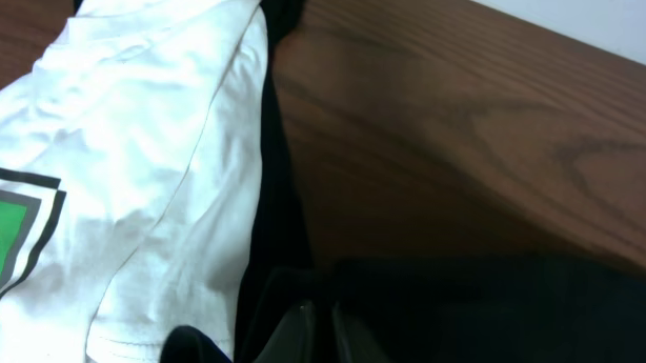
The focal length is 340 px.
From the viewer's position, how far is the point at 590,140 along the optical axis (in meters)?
0.258

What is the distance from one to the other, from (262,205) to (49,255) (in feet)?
0.380

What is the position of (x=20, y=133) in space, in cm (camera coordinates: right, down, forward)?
(-18.2, -2.9, 20.4)

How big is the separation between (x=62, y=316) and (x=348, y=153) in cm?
18.2

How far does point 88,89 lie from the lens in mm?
207

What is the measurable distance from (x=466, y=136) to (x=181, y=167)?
0.641 ft

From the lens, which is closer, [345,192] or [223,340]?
[223,340]

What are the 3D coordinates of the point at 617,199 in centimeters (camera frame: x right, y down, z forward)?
(21.8, 1.3, 25.0)

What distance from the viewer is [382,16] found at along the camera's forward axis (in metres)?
0.263

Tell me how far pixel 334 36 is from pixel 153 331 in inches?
8.76

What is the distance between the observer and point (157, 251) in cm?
17.4

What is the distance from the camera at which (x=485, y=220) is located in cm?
23.8

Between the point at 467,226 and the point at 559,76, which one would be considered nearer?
the point at 467,226

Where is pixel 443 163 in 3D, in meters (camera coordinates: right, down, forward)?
(0.086, -0.013, 0.244)

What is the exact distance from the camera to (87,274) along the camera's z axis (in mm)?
168

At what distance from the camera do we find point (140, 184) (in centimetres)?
19.1

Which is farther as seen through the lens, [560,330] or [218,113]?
[560,330]

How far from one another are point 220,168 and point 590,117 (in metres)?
0.278

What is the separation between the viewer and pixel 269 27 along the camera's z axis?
0.234 m

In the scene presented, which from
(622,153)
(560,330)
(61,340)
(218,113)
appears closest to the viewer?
(61,340)

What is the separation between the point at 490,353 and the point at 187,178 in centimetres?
22.2

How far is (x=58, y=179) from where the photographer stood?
19.4 centimetres

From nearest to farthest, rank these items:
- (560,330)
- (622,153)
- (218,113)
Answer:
1. (218,113)
2. (560,330)
3. (622,153)
